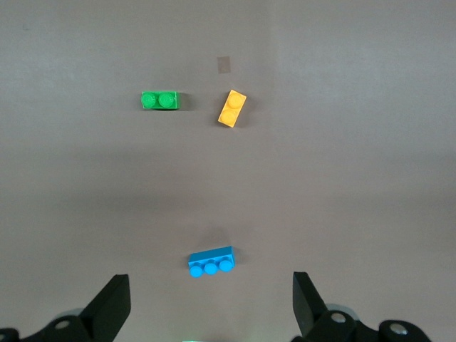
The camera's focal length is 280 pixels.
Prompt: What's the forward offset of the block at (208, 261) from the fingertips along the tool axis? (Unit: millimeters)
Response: 400mm in the pointing direction.

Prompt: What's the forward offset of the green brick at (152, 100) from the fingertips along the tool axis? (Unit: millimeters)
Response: 345mm in the pointing direction.

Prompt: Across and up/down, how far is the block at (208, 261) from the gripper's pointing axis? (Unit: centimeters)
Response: Move the gripper 3.6cm left and 15.7cm down.

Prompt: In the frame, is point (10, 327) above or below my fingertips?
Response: Point (10, 327) appears below the fingertips in the frame.

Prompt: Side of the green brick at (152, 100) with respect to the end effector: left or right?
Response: left

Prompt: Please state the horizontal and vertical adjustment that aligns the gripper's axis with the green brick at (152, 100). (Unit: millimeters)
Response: You'd move 129mm left and 165mm up.

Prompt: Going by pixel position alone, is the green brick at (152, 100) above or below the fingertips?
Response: In the shot, the green brick at (152, 100) is above the fingertips.

